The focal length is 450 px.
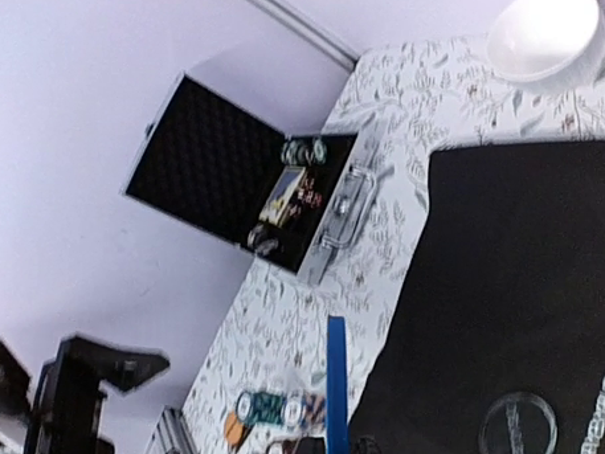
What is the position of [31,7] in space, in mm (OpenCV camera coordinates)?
(-411, -324, 537)

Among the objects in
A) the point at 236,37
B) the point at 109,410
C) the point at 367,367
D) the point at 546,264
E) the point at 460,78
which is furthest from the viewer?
the point at 109,410

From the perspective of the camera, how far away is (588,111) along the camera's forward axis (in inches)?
13.02

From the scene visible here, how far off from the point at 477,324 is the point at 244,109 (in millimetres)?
491

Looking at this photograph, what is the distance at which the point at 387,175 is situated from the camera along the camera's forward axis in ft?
1.753

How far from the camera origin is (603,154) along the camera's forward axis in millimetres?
285

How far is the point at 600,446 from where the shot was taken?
22.3 centimetres

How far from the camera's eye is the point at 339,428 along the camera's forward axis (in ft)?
0.277

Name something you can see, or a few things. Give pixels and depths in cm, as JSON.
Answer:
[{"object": "blue round disc", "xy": [335, 399], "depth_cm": 8.5}]

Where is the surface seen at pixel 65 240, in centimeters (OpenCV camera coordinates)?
(-37.8, 2.1, 65.4)

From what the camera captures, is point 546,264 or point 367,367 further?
point 367,367

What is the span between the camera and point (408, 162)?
51.2 cm

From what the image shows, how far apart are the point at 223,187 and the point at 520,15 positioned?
48.8cm

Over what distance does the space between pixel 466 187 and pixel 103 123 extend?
1.735ft

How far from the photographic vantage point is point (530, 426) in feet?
0.887

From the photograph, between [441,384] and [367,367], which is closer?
[441,384]

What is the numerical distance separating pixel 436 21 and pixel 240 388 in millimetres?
563

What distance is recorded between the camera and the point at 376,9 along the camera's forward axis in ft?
1.880
